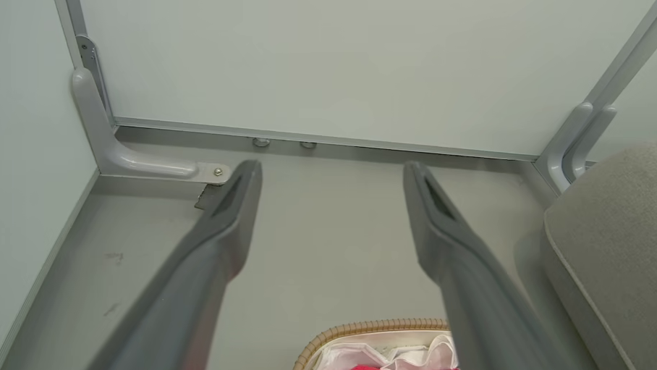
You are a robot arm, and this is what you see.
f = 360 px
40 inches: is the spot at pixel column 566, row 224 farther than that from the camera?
Nope.
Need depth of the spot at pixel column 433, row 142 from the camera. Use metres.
0.764 metres.
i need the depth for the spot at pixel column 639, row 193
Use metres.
0.464 metres.
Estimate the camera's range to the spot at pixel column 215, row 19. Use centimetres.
52.3 centimetres.
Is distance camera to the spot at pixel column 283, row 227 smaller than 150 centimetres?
Yep.
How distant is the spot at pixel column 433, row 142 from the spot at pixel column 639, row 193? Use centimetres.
36.8 centimetres.
